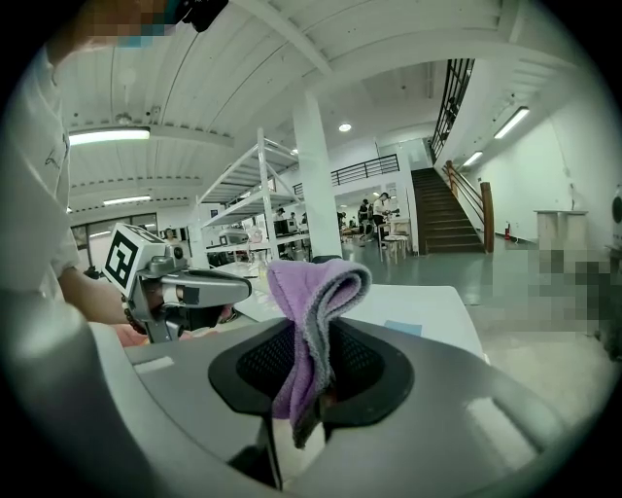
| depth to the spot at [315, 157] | 4.3 ft |
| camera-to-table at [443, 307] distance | 1.7 ft |
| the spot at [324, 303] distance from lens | 0.3 ft |
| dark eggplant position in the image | not in the image |
